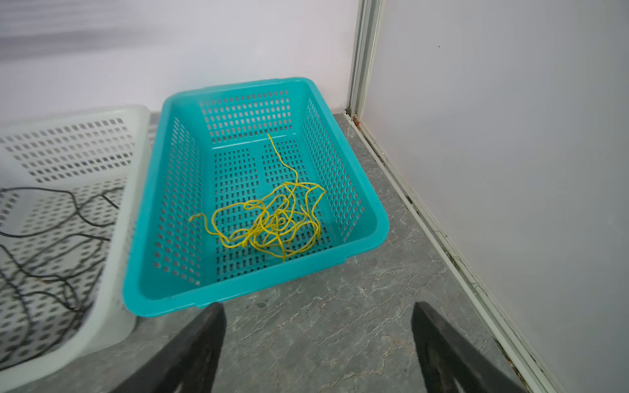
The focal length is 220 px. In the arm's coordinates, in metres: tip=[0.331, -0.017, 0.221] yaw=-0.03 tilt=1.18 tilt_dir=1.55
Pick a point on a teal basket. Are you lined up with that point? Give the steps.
Teal basket: pixel (177, 211)
Spot straight below the gripper: (317, 363)
Offset right in the picture ≈ -0.180 m
Offset up in the picture ≈ 0.143 m
Picture right, in the arm's axes = (cos(yaw), sin(yaw)) = (cos(-0.03), sin(-0.03)) = (1.000, -0.030)
Picture up, in the arm's axes = (-sin(yaw), cos(yaw)) = (0.030, 1.000)
Move = offset right * picture right + offset up * picture up = -0.180 * (1.000, -0.030) + 0.143 * (0.030, 1.000) = (-0.176, 0.148) m
New position = tip + move = (0.331, -0.017) + (-0.176, 0.148) = (0.155, 0.131) m
Distance to move = sqrt((-0.176)^2 + 0.148^2) = 0.230 m
Lined up (within 0.02 m)? 0.230 >= 0.02, so no
